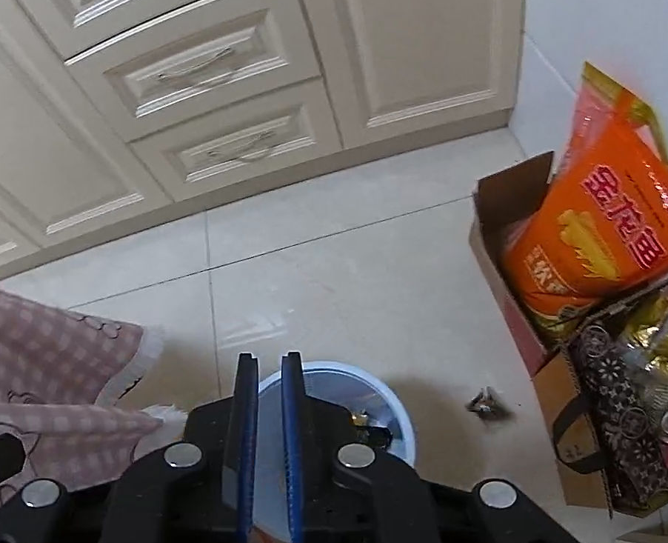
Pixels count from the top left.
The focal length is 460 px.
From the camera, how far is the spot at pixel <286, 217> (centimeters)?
102.4 cm
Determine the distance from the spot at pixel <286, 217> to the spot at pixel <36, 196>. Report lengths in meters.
0.582 m
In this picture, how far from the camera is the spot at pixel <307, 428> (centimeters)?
9.1 cm
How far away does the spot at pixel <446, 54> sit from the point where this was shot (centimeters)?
79.1 cm
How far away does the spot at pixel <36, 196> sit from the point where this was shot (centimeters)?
86.2 cm
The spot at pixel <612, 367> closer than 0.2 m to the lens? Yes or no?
No
